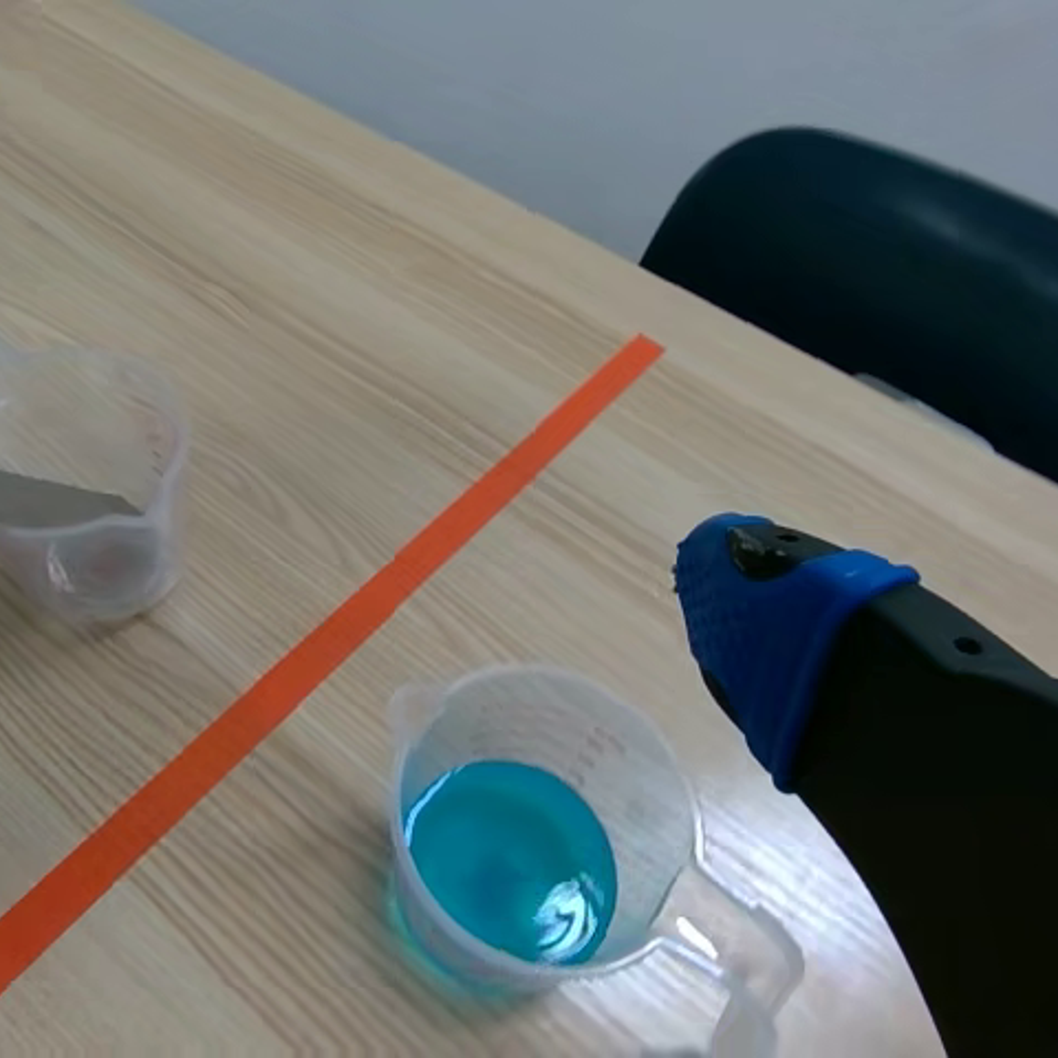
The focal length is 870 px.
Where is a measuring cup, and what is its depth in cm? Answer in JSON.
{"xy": [530, 715], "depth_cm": 29.7}
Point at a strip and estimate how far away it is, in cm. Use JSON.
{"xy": [29, 926], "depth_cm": 29.8}
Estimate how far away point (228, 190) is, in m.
0.582
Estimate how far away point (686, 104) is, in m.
1.010
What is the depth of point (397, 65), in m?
0.899
